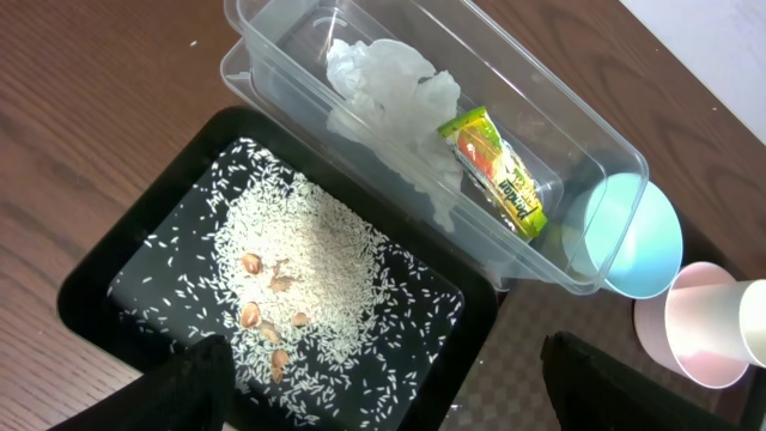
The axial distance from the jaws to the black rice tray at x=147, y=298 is 6.2 inches.
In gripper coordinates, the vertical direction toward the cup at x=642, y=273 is down.
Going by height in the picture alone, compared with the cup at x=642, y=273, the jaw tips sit lower.
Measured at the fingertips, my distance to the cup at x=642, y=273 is 15.3 inches.
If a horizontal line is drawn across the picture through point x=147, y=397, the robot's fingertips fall above it.
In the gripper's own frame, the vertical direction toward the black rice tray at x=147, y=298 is down.
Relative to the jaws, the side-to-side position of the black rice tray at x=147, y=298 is 6.9 inches to the left.
